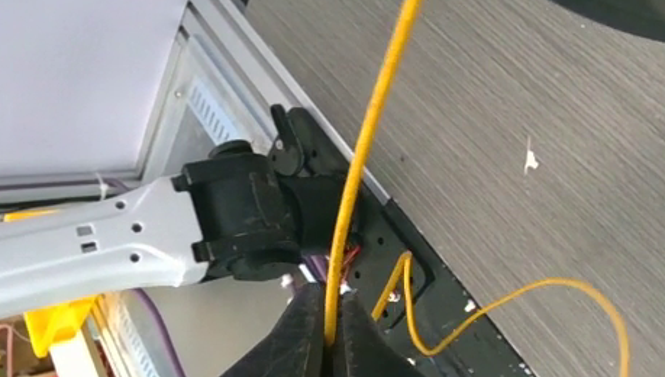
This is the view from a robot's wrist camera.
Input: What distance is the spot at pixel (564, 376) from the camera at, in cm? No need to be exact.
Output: 38 cm.
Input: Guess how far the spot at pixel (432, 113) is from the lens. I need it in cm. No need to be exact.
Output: 45 cm.
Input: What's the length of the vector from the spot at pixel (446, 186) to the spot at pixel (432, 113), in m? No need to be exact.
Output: 0.05 m.
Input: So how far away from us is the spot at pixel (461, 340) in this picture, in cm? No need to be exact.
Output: 44 cm.
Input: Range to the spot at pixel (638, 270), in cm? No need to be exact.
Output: 34 cm.
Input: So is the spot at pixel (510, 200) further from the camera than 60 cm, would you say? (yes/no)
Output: No.
